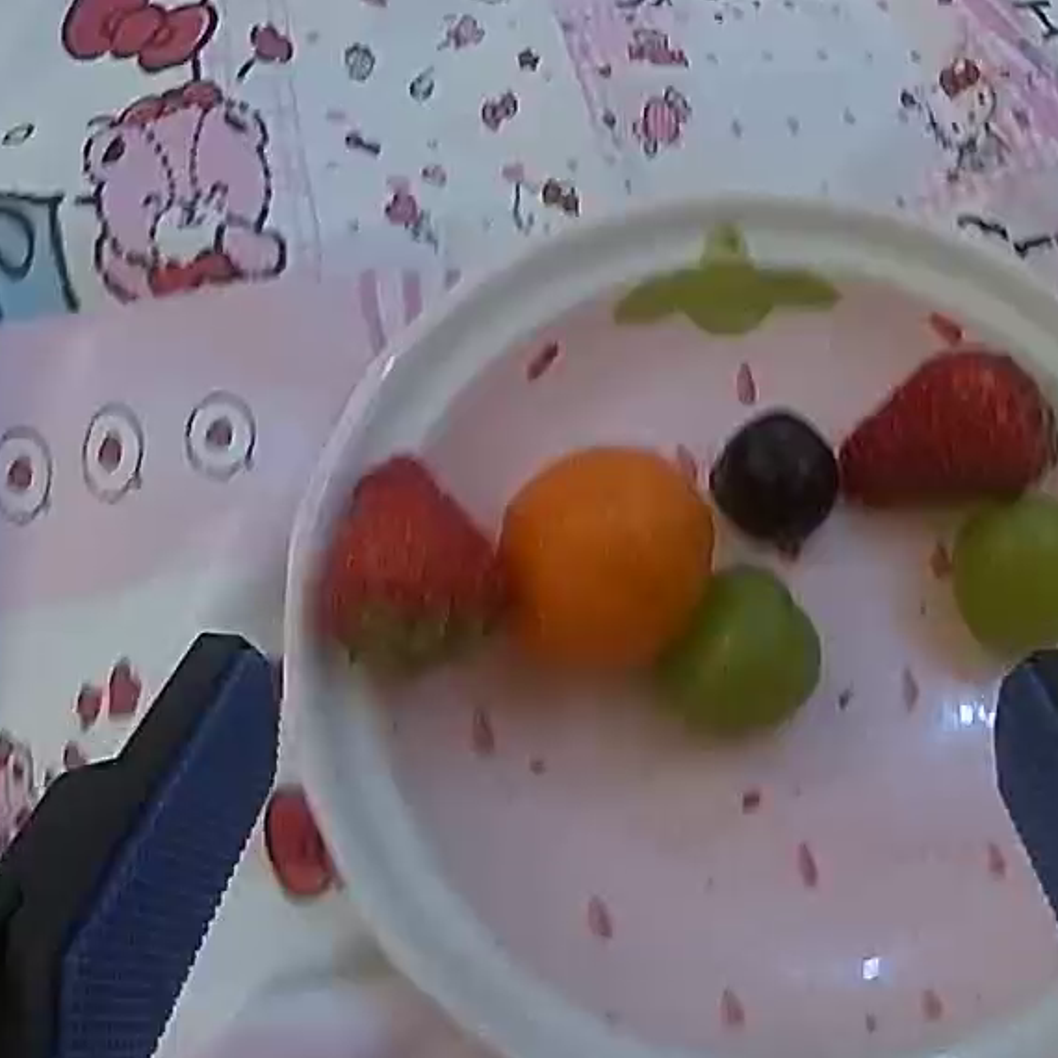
1. With the least rotation, the arm should get the green grape located at column 743, row 650 off the edge of the image. Should the camera yaw right or left?
1. left
2. right
1. left
2. In a horizontally flipped copy of this photo, is the green grape located at column 743, row 650 to the left or right of the red strawberry located at column 405, row 563?
1. left
2. right
1. left
3. To move the view from the small orange mandarin located at column 609, row 554 over to the dark purple grape located at column 776, row 479, should the frame pan left or right?
1. left
2. right
2. right
4. Someone told to hand over the left one of the red strawberry located at column 405, row 563 and the dark purple grape located at column 776, row 479, as seen in this photo, gives the red strawberry located at column 405, row 563. Was that wrong?
1. yes
2. no
2. no
